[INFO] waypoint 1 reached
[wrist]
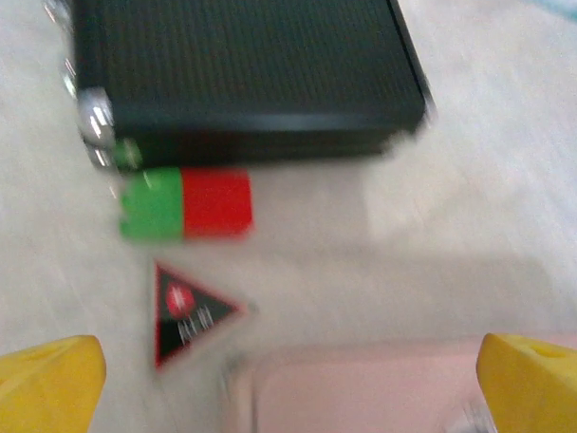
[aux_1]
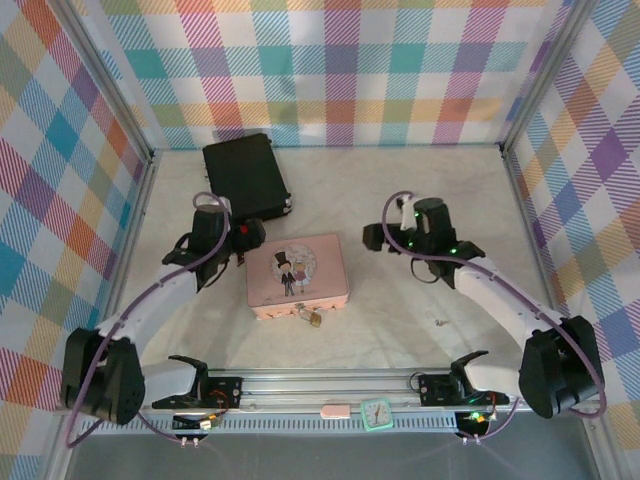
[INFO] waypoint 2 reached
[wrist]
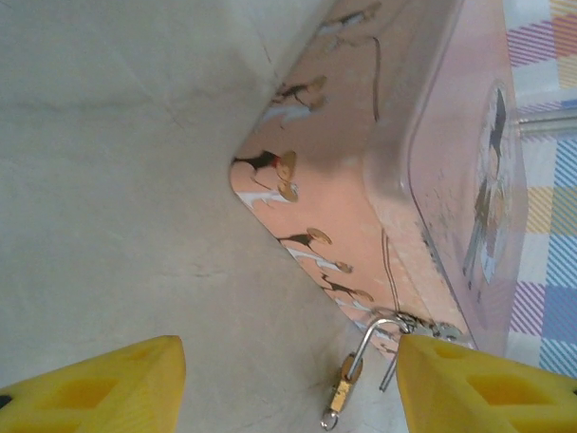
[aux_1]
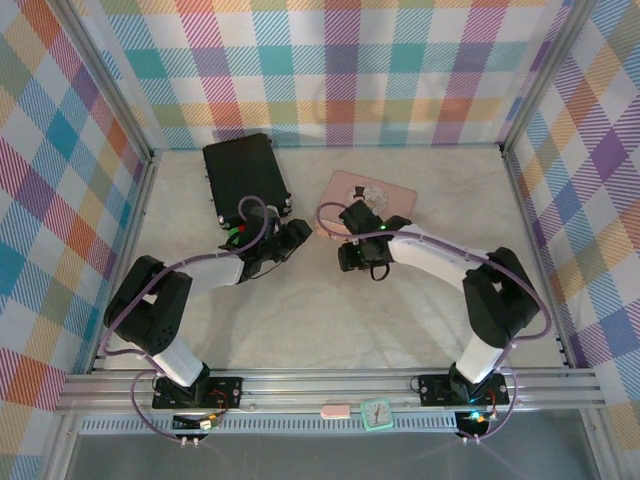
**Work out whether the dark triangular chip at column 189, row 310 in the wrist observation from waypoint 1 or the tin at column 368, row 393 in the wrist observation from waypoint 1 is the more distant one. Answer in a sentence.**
Of the dark triangular chip at column 189, row 310 in the wrist observation from waypoint 1 and the tin at column 368, row 393 in the wrist observation from waypoint 1, the one with the larger depth is the dark triangular chip.

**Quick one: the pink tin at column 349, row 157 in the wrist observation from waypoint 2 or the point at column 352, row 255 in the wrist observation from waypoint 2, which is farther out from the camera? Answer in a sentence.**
Comparing the pink tin at column 349, row 157 in the wrist observation from waypoint 2 and the point at column 352, row 255 in the wrist observation from waypoint 2, the more distant object is the point at column 352, row 255 in the wrist observation from waypoint 2.

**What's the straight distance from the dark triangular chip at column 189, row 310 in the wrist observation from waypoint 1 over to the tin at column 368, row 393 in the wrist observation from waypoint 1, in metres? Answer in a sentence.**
As the crow flies, the dark triangular chip at column 189, row 310 in the wrist observation from waypoint 1 to the tin at column 368, row 393 in the wrist observation from waypoint 1 is 0.11 metres.

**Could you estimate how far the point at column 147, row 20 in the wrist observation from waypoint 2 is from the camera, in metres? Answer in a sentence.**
The point at column 147, row 20 in the wrist observation from waypoint 2 is at a depth of 0.14 metres.

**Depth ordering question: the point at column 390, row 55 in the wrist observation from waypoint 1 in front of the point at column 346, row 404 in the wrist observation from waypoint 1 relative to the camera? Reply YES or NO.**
NO

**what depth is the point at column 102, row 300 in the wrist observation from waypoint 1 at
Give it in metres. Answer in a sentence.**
The camera is separated from the point at column 102, row 300 in the wrist observation from waypoint 1 by 0.20 metres.

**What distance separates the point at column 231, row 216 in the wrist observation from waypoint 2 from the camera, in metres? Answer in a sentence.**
The estimated depth of the point at column 231, row 216 in the wrist observation from waypoint 2 from the camera is 0.18 metres.

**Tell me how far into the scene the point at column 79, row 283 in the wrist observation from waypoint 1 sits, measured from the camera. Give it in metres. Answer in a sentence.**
Looking through the camera, the point at column 79, row 283 in the wrist observation from waypoint 1 is about 0.20 metres away.

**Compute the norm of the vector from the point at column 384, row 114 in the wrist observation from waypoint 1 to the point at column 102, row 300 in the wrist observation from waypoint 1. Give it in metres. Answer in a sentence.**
Measured in 3D, the distance from the point at column 384, row 114 in the wrist observation from waypoint 1 to the point at column 102, row 300 in the wrist observation from waypoint 1 is 0.19 metres.

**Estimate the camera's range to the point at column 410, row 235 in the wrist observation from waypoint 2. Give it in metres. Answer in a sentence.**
The point at column 410, row 235 in the wrist observation from waypoint 2 has a depth from the camera of 0.14 metres.

